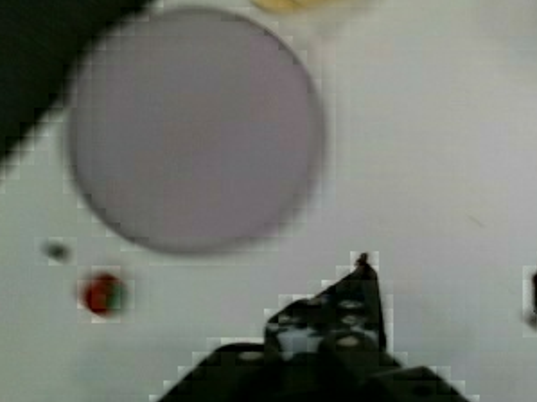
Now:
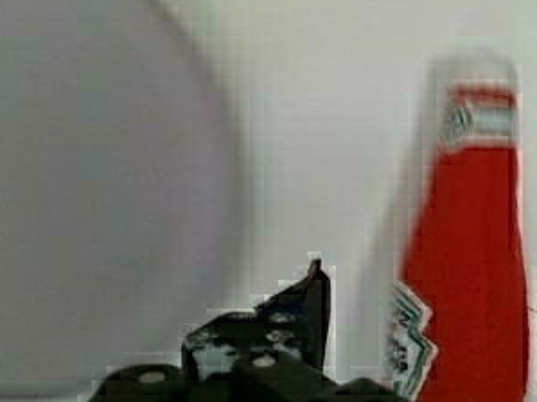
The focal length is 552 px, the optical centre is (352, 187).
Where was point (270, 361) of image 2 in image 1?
on the gripper
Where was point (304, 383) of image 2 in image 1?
on the gripper
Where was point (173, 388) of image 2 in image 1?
on the gripper
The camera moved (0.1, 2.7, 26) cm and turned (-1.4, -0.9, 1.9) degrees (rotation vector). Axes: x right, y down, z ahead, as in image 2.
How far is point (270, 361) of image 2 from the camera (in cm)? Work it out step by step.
In image 1: it moves with the camera, so can't triangulate
Depth by eye ≈ 10.0 cm
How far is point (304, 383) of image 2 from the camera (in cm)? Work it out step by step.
In image 1: it moves with the camera, so can't triangulate
Depth by eye ≈ 9.4 cm
